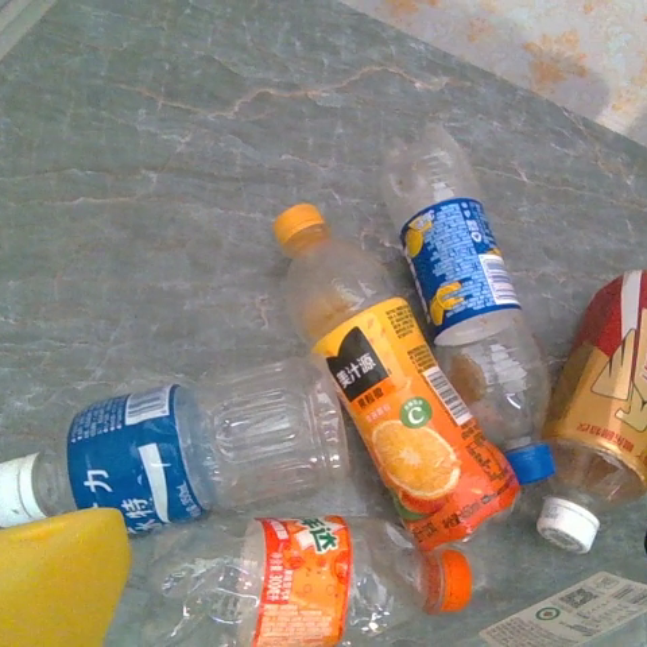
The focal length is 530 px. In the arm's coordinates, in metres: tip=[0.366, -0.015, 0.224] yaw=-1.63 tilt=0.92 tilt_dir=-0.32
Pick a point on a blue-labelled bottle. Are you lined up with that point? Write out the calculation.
Blue-labelled bottle: at (165, 454)
Where the gripper would land if it went straight down: (277, 546)
Gap right in the picture: about -0.052 m
Gap up in the picture: about 0.036 m
Picture right, in the arm's axes = (cos(yaw), sin(yaw)) = (cos(-1.63), sin(-1.63)) = (-0.059, -0.998)
Picture up, in the arm's axes = (-sin(yaw), cos(yaw)) = (0.998, -0.059)
Move = gap right * picture right + gap up * picture up = -0.052 * (-0.059, -0.998) + 0.036 * (0.998, -0.059) = (0.039, 0.050) m
New position = tip + move = (0.366, -0.015) + (0.039, 0.050) = (0.405, 0.035) m
Length of the move = sqrt(0.039^2 + 0.050^2) = 0.063 m
Lined up (within 0.02 m)? 0.063 >= 0.02, so no
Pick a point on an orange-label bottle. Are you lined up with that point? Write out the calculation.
Orange-label bottle: at (449, 479)
Where the gripper would land if it went straight down: (277, 546)
Gap right in the picture: about 0.080 m
Gap up in the picture: about 0.031 m
Picture right, in the arm's axes = (cos(yaw), sin(yaw)) = (cos(-1.63), sin(-1.63)) = (-0.059, -0.998)
Picture up, in the arm's axes = (-sin(yaw), cos(yaw)) = (0.998, -0.059)
Move = gap right * picture right + gap up * picture up = 0.080 * (-0.059, -0.998) + 0.031 * (0.998, -0.059) = (0.026, -0.082) m
New position = tip + move = (0.366, -0.015) + (0.026, -0.082) = (0.392, -0.097) m
Length of the move = sqrt(0.026^2 + (-0.082)^2) = 0.086 m
Lined up (within 0.02 m)? 0.086 >= 0.02, so no
